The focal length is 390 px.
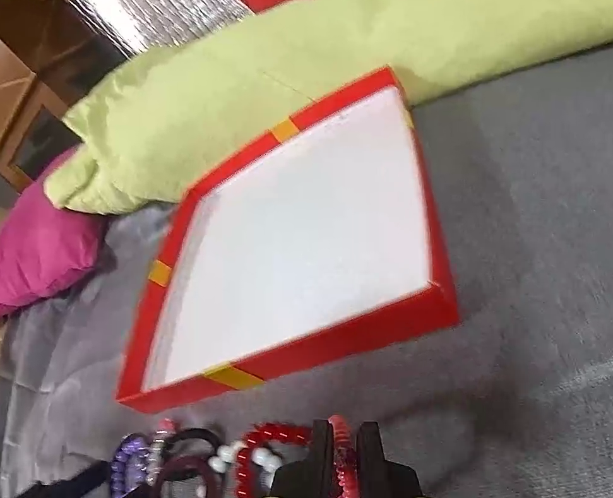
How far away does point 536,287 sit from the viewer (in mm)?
153

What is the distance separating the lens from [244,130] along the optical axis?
408 mm

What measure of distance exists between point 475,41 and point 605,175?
0.179 meters

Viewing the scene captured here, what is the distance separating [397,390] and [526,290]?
76 mm

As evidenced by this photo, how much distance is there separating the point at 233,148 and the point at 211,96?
0.214ft

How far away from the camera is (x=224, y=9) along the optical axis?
838mm

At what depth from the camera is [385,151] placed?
28.4cm

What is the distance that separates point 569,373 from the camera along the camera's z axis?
119 millimetres

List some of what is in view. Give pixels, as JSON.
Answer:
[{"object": "pink bracelet", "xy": [343, 472]}]

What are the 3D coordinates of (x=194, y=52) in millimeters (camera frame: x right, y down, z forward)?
(-139, -248, 422)

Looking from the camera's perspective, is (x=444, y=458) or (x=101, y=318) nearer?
(x=444, y=458)

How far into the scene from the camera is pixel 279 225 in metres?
0.308

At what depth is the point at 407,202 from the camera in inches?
9.09

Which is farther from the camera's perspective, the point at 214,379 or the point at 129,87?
the point at 129,87

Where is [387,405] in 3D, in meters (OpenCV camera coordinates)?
(0.035, 0.068, 0.158)

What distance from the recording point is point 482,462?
0.383ft

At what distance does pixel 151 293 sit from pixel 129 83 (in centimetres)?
37.1

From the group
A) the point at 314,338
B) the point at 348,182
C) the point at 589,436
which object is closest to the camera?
the point at 589,436
